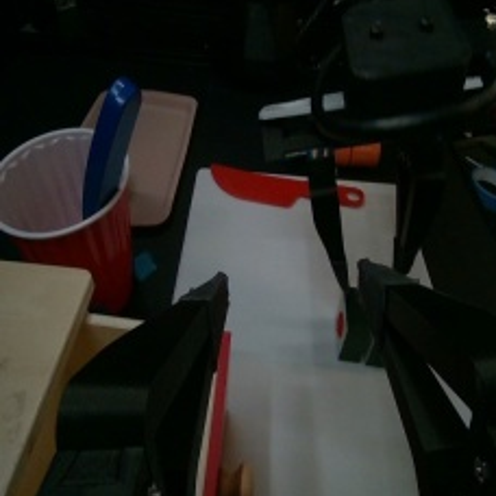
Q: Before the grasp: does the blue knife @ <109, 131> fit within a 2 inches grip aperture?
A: Yep
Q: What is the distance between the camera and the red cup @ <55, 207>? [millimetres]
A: 290 millimetres
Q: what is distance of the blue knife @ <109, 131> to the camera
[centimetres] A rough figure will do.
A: 20 centimetres
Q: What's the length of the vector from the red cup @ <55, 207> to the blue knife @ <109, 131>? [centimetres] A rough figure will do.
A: 13 centimetres
